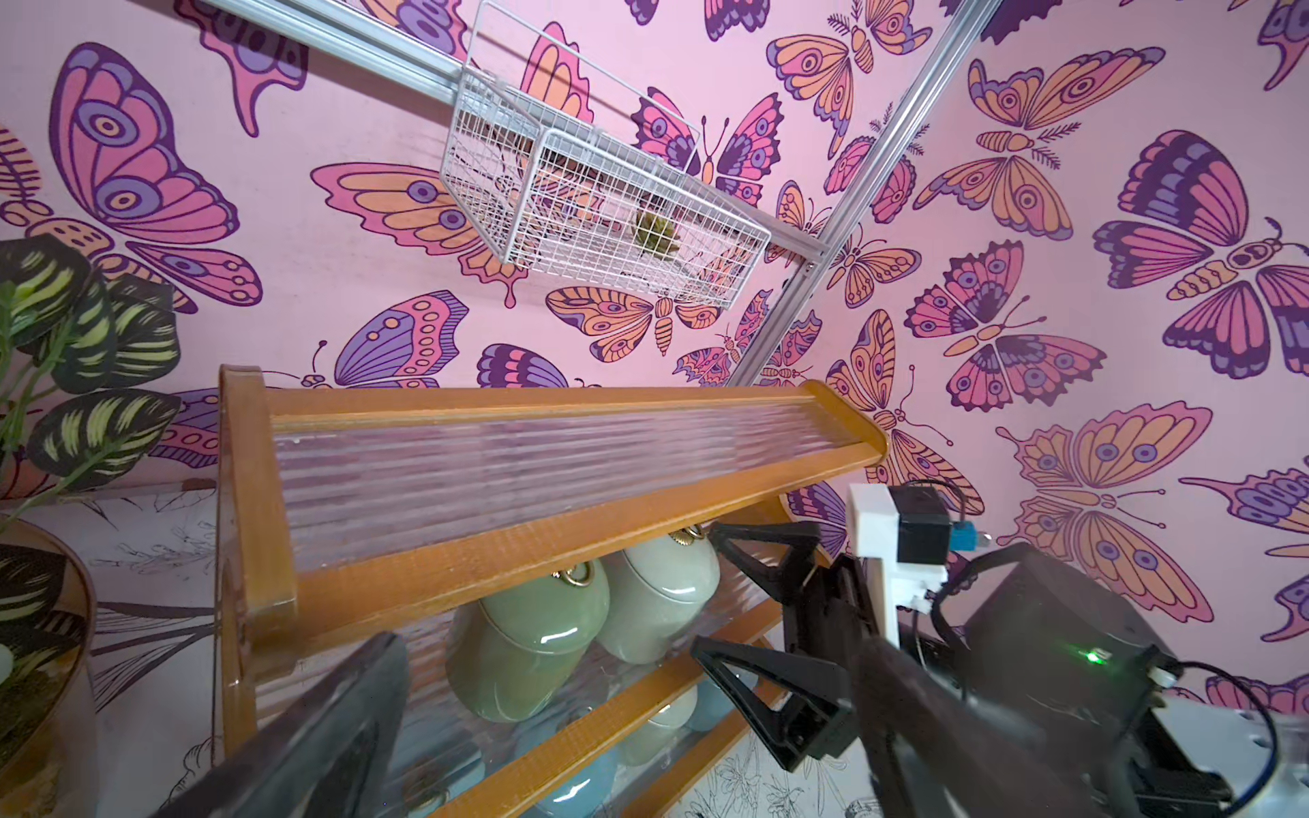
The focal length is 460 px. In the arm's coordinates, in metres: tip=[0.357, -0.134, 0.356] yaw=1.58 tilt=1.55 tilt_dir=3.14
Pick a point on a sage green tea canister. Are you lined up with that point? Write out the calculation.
Sage green tea canister: at (525, 632)
Going straight down, the gripper lands at: (538, 803)
Gap right in the picture ≈ -0.004 m
Gap up in the picture ≈ 0.083 m
Picture right, in the arm's axes = (cos(yaw), sin(yaw)) = (cos(1.58), sin(1.58)) = (-0.009, 1.000)
Picture up, in the arm's axes = (-sin(yaw), cos(yaw)) = (-1.000, -0.009)
Move = gap right * picture right + gap up * picture up = -0.004 * (-0.009, 1.000) + 0.083 * (-1.000, -0.009) = (-0.083, -0.005) m
New position = tip + move = (0.357, -0.134) + (-0.083, -0.005) = (0.274, -0.139) m
Distance to move = sqrt((-0.083)^2 + (-0.005)^2) = 0.083 m
Lined up (within 0.02 m)? 0.083 >= 0.02, so no
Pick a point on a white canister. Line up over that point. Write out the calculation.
White canister: at (665, 572)
Going straight down, the gripper lands at: (538, 803)
Gap right in the picture ≈ 0.072 m
Gap up in the picture ≈ 0.142 m
Picture right, in the arm's axes = (cos(yaw), sin(yaw)) = (cos(1.58), sin(1.58)) = (-0.009, 1.000)
Picture up, in the arm's axes = (-sin(yaw), cos(yaw)) = (-1.000, -0.009)
Move = gap right * picture right + gap up * picture up = 0.072 * (-0.009, 1.000) + 0.142 * (-1.000, -0.009) = (-0.143, 0.071) m
New position = tip + move = (0.357, -0.134) + (-0.143, 0.071) = (0.214, -0.063) m
Distance to move = sqrt((-0.143)^2 + 0.071^2) = 0.160 m
Lined up already (within 0.02 m)? 0.160 >= 0.02, so no
